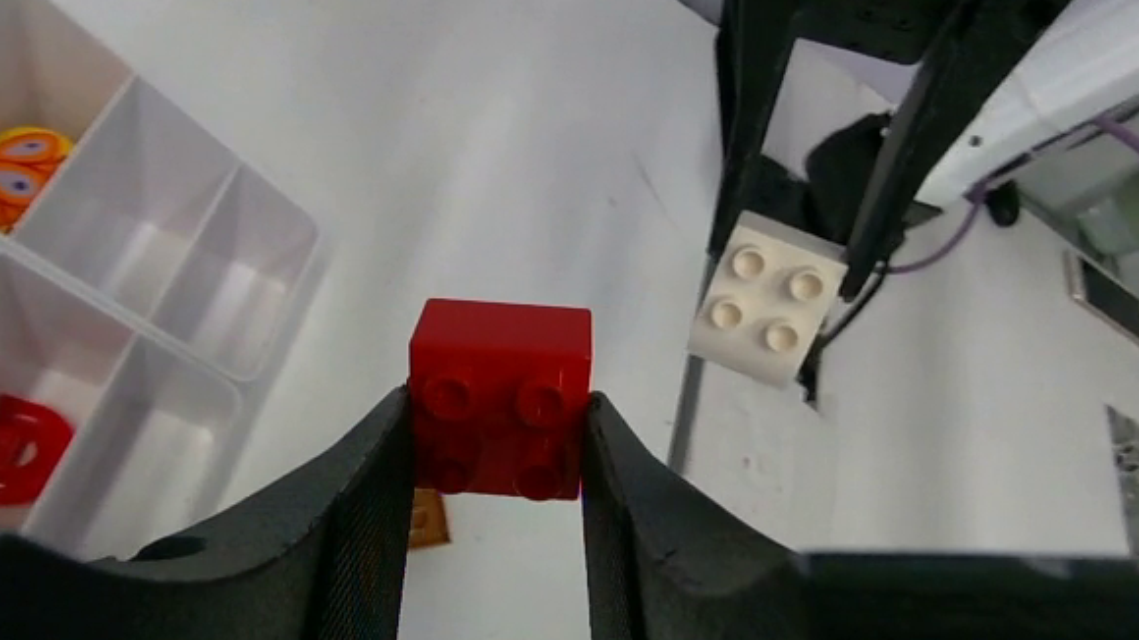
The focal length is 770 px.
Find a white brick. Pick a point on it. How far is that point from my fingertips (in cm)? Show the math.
Where the fingertips would meet: pixel (498, 404), depth ≈ 14.9 cm
White brick: pixel (762, 299), depth ≈ 20.8 cm
Forward = object depth − fingertip depth = 20.8 − 14.9 = 5.9 cm
Right of the fingertips ≈ 6.9 cm
Down from the fingertips ≈ -2.1 cm
Straight-line distance = √(forward² + right² + down²) = √(5.9² + 6.9² + (-2.1)²) = 9.3 cm
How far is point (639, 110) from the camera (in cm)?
63.8
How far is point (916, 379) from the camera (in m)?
0.678
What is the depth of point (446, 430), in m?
0.138
